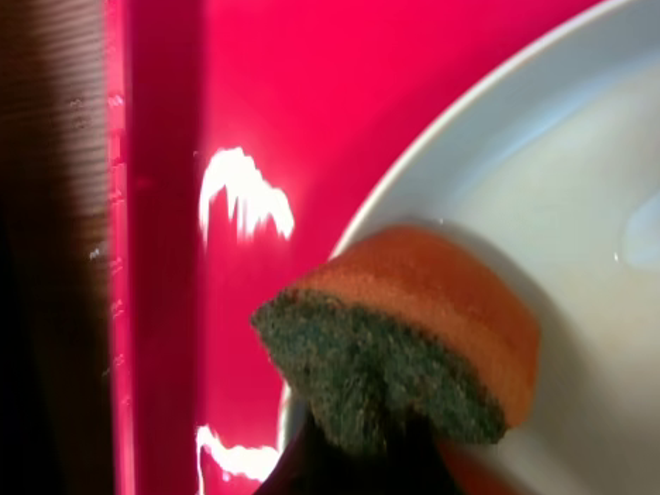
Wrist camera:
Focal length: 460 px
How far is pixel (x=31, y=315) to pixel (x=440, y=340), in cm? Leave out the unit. 11.7
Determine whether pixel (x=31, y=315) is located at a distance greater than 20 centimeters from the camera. no
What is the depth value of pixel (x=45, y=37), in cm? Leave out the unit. 11.8
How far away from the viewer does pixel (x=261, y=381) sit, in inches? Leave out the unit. 4.4
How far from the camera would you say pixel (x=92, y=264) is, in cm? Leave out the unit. 12.4
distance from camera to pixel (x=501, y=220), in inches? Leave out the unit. 3.3
